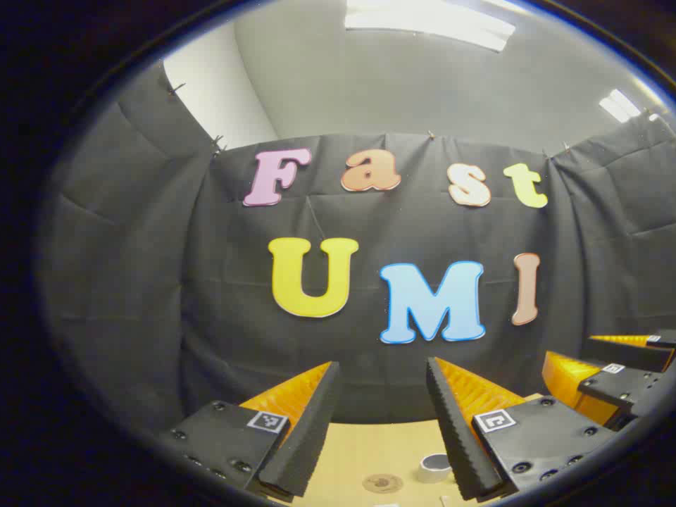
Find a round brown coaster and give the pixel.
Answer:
(383, 482)

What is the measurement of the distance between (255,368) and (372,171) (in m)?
0.993

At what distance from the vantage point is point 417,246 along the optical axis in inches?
28.70

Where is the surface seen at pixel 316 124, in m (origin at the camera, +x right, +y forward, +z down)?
(-0.292, 2.012, -1.530)

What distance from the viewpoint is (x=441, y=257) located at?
2.324 feet

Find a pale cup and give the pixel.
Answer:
[434, 465]

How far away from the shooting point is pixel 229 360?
77.6 centimetres

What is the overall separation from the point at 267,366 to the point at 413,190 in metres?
0.938

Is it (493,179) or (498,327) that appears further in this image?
(493,179)

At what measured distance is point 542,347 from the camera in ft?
1.594

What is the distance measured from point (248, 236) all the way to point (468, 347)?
37.17 inches

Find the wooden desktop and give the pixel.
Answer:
[365,451]

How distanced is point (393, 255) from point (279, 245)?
402 millimetres

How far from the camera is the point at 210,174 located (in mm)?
948

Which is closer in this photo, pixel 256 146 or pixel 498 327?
pixel 498 327

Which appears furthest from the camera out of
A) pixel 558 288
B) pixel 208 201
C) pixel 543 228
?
pixel 208 201

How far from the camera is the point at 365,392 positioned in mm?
638

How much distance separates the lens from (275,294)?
776mm

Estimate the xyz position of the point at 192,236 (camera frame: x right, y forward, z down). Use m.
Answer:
(-0.679, 0.884, -0.087)

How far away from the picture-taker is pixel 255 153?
925mm
